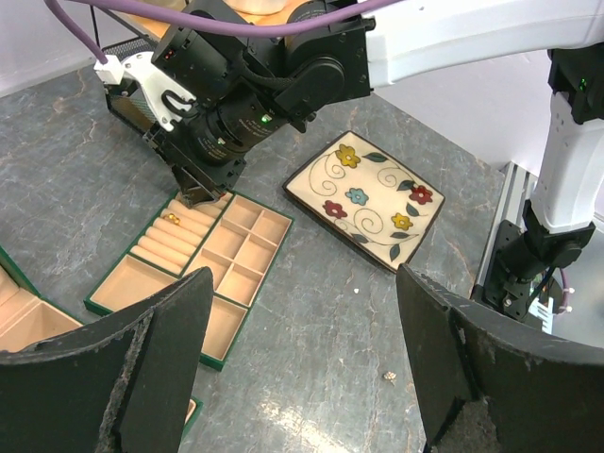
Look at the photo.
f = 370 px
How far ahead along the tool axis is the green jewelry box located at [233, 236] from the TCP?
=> That'd be 21.8 cm.
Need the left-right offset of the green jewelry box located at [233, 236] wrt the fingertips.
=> It's 9.4 cm left.
